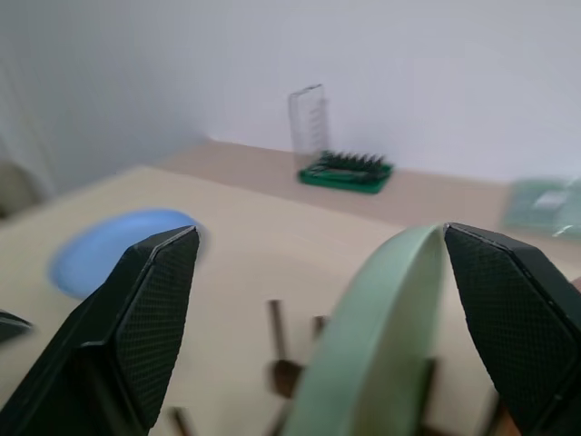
- is the point at 172,253 nearer to camera compared to the point at 338,163
Return a boolean.
- True
- What depth does the camera see the point at 503,245 at? Report lengths in centimeters.
- Approximately 8cm.
- Distance, the point at 339,173 to the point at 456,253? Report lengths in centimeters.
- Approximately 54cm.
- If I'm looking through this camera, how far away is the point at 451,250? Report lengths in centimeters.
- Approximately 10cm.
- Tell me the distance between the camera and the point at 456,253. Report lengths in centimeters.
- Approximately 9cm.
- For this photo, is the point at 339,173 or the point at 114,300 closer to the camera?
- The point at 114,300.
